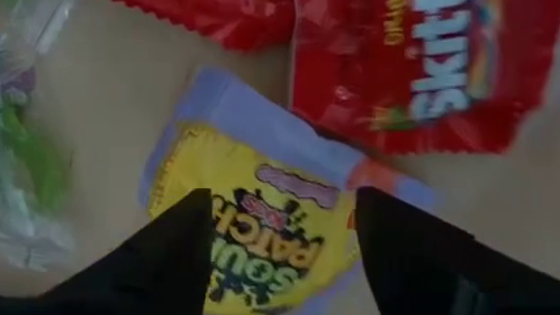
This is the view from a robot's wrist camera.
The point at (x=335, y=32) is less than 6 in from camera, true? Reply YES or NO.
YES.

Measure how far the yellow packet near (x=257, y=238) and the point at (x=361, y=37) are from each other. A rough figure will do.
2 in.

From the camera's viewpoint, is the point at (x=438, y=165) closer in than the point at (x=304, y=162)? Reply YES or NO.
NO.

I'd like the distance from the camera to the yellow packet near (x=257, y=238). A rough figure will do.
5 in.

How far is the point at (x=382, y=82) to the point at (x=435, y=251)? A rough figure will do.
2 in.

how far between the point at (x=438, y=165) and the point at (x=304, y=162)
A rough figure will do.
2 in.

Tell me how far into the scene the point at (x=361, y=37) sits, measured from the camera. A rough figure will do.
4 in.

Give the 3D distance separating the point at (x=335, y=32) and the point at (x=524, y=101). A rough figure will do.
2 in.

